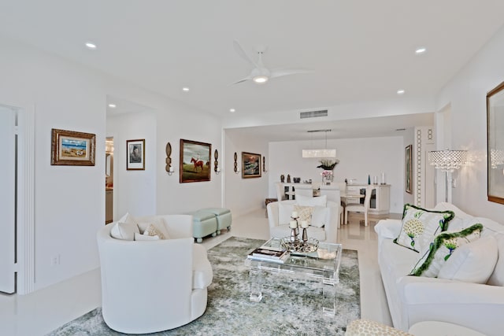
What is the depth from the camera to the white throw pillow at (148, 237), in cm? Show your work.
Opposite edges: (134, 237), (159, 237)
Actual size across the view ≈ 21.6 cm
Apparent size = 159 − 134 = 25 px
Focal length ≈ 270 px
Distance = focal length × actual size ÷ apparent size = 270 × 21.6 ÷ 25 = 233.3 cm
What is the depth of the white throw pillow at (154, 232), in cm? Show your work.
Opposite edges: (143, 231), (167, 238)
Actual size across the view ≈ 23.8 cm
Apparent size = √((167 − 143)² + (238 − 231)²) = 25 px
Distance = focal length × actual size ÷ apparent size = 270 × 23.8 ÷ 25 = 257.0 cm
